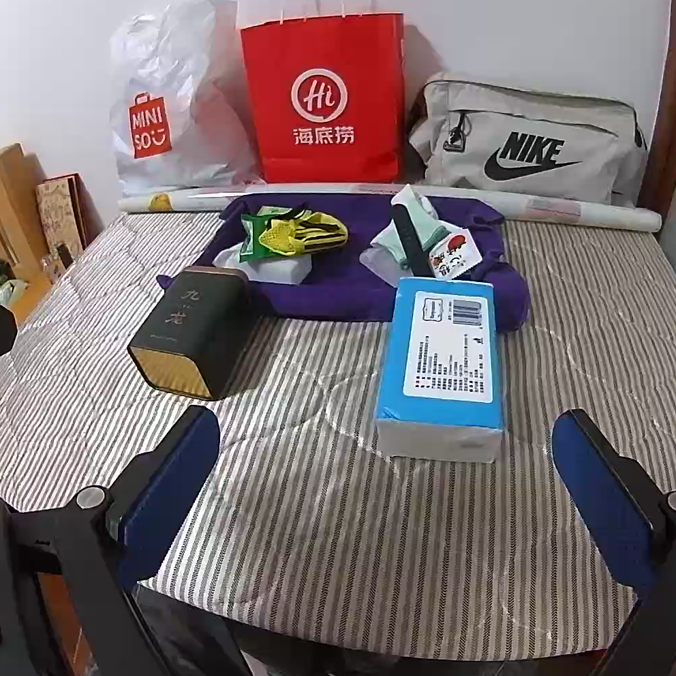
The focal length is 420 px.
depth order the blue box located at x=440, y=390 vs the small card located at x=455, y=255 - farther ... small card
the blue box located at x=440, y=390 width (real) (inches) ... 3.4
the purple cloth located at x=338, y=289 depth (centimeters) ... 41.5
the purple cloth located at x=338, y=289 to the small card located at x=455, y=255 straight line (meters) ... 0.135
